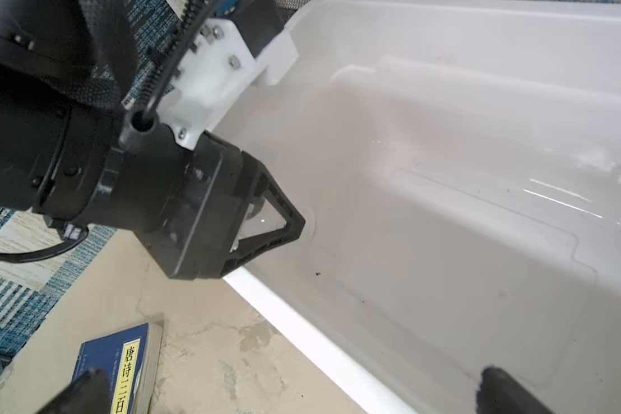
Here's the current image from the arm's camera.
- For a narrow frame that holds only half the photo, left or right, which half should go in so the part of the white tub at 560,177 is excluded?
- Left
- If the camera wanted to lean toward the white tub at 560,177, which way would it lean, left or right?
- Right
